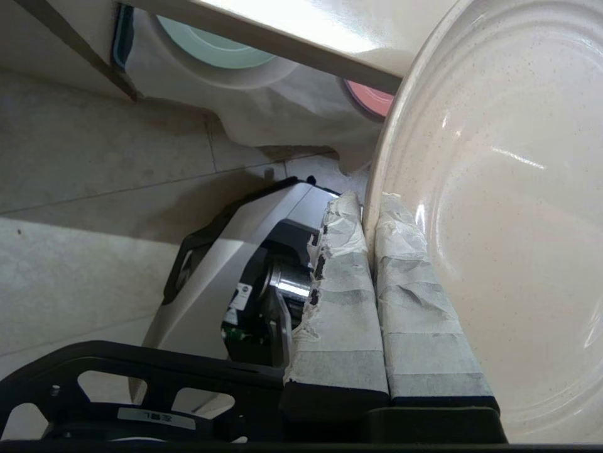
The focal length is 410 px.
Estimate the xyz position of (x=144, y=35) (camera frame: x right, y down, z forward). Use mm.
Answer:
(-190, -235, 514)

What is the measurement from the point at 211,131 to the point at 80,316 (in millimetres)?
544

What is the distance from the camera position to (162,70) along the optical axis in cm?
54.4

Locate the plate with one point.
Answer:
[558, 214]

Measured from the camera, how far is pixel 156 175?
994 millimetres

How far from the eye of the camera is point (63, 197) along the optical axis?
0.955 meters

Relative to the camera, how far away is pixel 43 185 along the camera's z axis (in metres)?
0.942

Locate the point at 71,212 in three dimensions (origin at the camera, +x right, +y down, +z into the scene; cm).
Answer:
(-51.8, -3.3, 96.5)

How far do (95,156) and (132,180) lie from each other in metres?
0.092

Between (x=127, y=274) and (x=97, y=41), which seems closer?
(x=97, y=41)

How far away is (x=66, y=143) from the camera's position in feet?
3.077

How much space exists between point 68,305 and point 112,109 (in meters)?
0.470

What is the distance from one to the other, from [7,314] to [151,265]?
0.328 meters

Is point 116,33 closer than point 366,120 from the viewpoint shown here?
Yes

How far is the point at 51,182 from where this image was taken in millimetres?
944

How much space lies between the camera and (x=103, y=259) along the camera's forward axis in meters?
0.997

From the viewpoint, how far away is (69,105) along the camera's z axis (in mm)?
927
